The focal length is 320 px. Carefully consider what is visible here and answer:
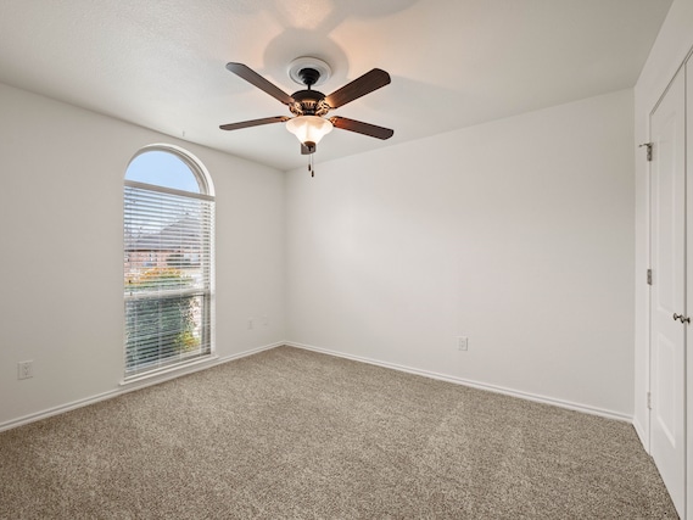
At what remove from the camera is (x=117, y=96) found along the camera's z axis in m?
2.36

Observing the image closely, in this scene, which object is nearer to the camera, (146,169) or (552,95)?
(552,95)

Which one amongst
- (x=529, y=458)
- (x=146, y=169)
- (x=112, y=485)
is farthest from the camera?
(x=146, y=169)

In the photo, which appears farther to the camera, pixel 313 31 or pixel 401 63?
pixel 401 63

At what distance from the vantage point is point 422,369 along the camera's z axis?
334cm

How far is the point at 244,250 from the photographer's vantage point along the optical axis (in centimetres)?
391

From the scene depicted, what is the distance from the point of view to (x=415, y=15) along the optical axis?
163 centimetres

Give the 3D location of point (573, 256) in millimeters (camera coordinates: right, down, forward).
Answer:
(1779, -29, 2610)

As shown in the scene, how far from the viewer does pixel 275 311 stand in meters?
4.33

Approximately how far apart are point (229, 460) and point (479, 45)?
2.82 meters

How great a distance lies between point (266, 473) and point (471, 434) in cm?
137

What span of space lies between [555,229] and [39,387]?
4.18 meters

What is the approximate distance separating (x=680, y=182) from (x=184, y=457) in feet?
9.83

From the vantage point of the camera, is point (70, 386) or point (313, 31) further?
point (70, 386)

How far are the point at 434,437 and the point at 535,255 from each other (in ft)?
5.53

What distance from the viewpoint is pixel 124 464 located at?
1823 mm

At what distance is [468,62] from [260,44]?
49.9 inches

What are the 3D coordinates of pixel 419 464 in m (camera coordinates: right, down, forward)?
(0.42, 1.19, 1.89)

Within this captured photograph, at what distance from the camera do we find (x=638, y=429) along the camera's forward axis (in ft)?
7.34

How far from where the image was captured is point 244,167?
3.89m

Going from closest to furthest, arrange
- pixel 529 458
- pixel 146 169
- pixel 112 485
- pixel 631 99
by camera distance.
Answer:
pixel 112 485
pixel 529 458
pixel 631 99
pixel 146 169

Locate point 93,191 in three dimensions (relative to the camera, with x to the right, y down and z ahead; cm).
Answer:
(-212, -57, 262)

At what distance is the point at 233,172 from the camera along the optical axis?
12.4 ft
